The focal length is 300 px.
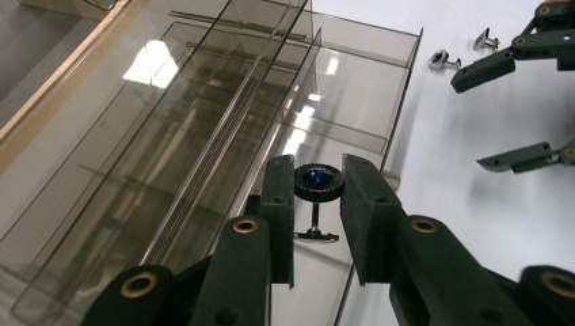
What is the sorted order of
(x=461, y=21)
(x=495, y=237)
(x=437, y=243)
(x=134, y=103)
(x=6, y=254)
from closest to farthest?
(x=437, y=243)
(x=6, y=254)
(x=495, y=237)
(x=134, y=103)
(x=461, y=21)

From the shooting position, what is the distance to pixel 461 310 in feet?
0.154

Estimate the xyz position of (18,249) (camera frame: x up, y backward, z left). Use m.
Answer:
(-0.055, -0.188, 0.173)

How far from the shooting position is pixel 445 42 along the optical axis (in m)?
0.296

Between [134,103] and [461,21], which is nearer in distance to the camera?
[134,103]

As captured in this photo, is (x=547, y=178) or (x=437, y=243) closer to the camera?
(x=437, y=243)

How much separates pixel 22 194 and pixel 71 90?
0.416 ft

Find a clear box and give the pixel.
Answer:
[156,64]

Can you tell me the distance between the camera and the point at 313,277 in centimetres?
21.4

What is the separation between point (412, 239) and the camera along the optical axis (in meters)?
0.065

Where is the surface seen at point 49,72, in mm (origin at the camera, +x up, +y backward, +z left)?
(384, -1241, 1014)

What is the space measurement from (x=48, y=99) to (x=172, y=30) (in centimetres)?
18.7

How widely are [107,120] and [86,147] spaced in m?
0.026

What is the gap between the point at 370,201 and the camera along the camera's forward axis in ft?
0.244

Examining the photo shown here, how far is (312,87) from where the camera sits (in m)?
0.280

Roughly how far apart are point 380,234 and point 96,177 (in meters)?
0.226

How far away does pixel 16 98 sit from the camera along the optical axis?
1.194 metres

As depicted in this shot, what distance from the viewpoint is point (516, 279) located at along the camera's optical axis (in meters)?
0.199
